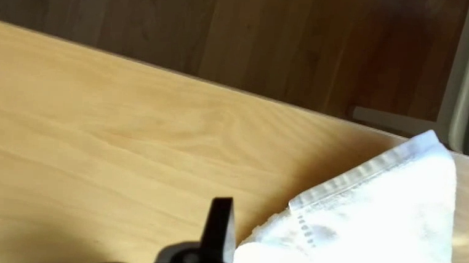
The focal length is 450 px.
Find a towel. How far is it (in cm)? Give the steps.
Pixel: (352, 249)
Opposite edges: (250, 234), (453, 219)
Size in pixels = sqrt((453 - 250)^2 + (234 - 219)^2) = 204 px
Physical size ≈ 17.4 cm
Distance = focal length * physical size / size in pixels = 450 * 17.4 / 204 = 38.4 cm
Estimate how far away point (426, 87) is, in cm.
123.2
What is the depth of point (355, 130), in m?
0.399
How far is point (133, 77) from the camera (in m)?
0.350
